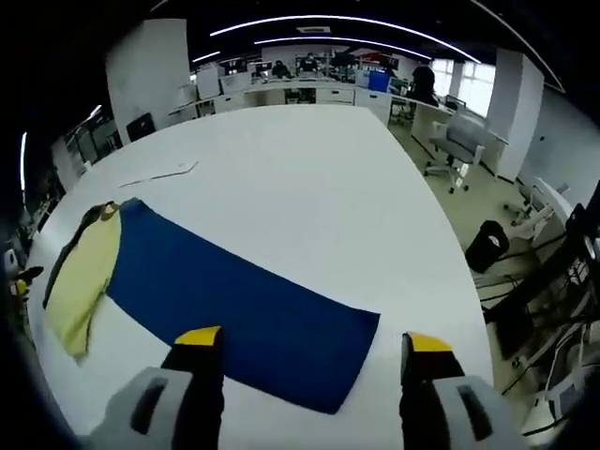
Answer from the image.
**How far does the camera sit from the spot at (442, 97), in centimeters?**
219.9

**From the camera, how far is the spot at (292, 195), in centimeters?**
25.5

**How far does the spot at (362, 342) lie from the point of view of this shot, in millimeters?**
133

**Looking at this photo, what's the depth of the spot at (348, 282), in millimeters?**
170

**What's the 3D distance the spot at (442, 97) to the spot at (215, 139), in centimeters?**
380.6

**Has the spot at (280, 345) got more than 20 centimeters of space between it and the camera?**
No

